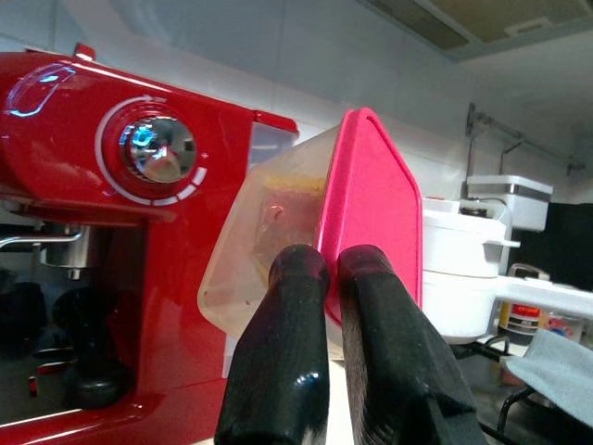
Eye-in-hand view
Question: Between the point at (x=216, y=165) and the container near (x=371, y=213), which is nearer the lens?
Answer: container near (x=371, y=213)

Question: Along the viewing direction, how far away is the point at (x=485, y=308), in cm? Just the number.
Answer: 51.6

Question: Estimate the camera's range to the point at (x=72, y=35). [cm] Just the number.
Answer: 42.3

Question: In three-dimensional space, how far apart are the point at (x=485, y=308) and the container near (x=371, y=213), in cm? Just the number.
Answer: 45.5

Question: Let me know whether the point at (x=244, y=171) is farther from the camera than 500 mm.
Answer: no

